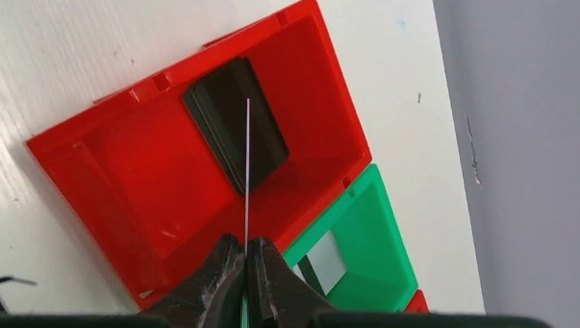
distance camera to the surface at (121,210) = 21 centimeters.
estimated depth of the surface at (309,258) = 34 centimeters.
depth at the surface at (425,103) = 51 centimeters.
